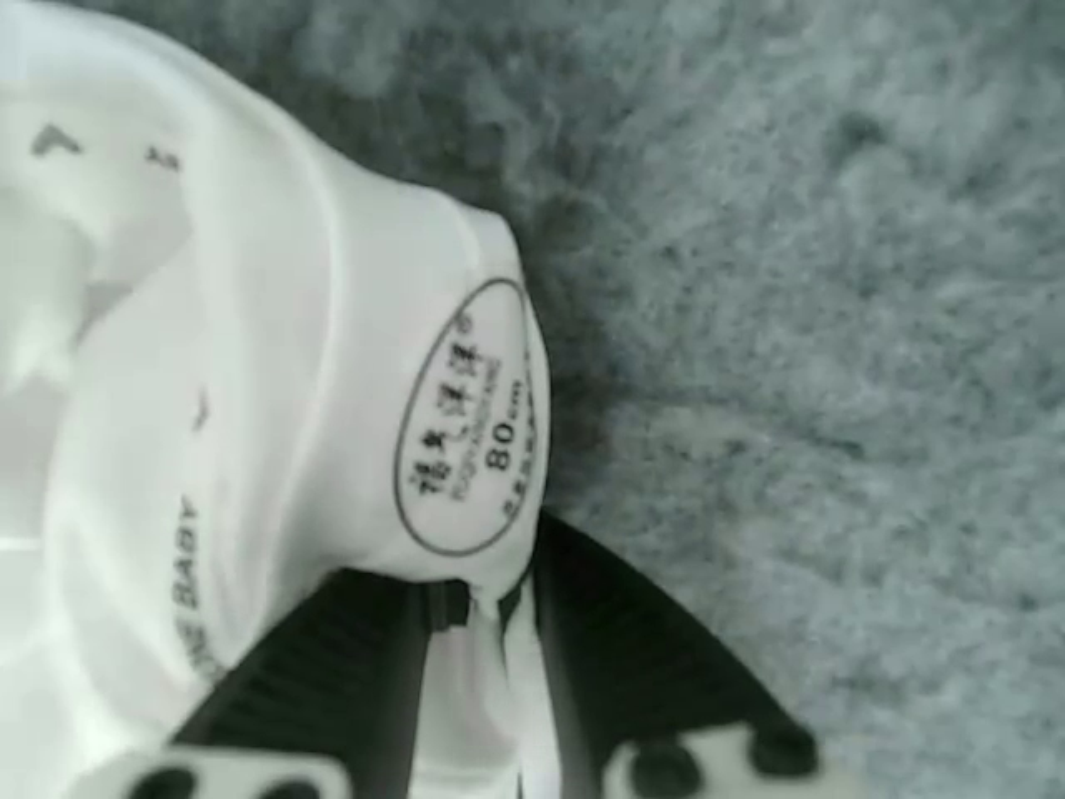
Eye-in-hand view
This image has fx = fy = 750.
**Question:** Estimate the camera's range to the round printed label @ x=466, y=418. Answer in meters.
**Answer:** About 0.095 meters

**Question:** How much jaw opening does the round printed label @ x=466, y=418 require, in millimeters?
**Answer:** About 17 millimeters

